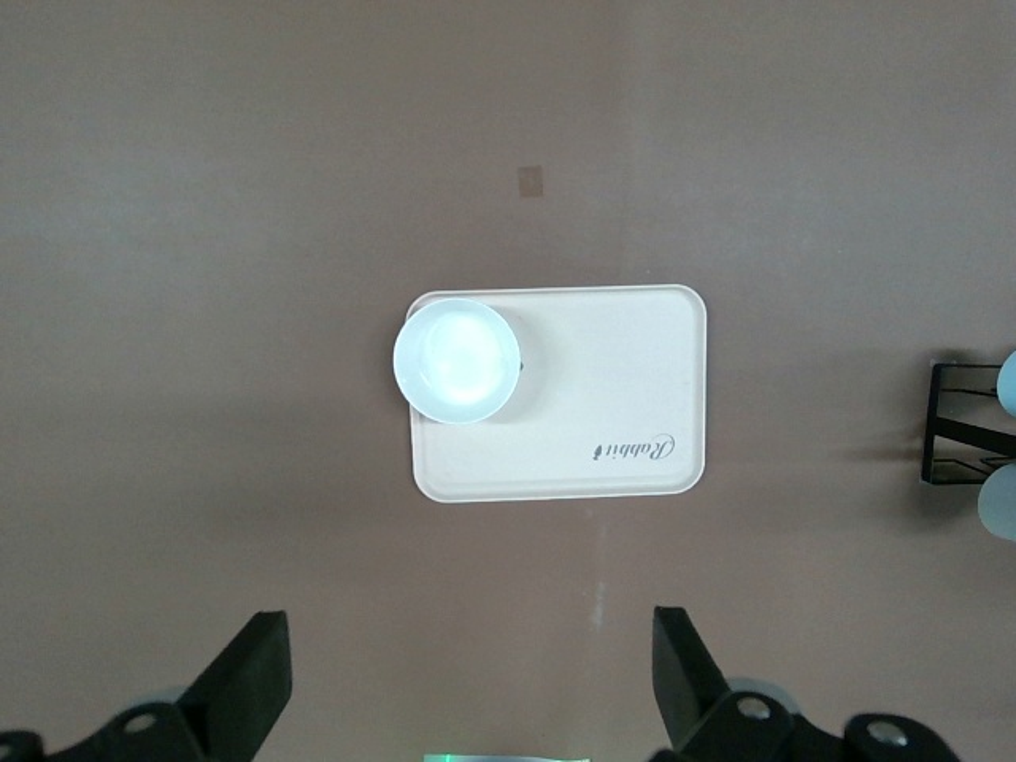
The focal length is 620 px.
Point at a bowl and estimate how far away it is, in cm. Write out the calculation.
Pixel: (456, 361)
Edges: (394, 361), (519, 361)
Apparent size = 519 − 394 = 125 px
True size ≈ 12.0 cm
Depth = focal length × true size ÷ apparent size = 620 × 12.0 ÷ 125 = 59.5 cm
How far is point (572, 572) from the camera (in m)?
0.669
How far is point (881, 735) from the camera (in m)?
0.094
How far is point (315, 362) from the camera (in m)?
0.631
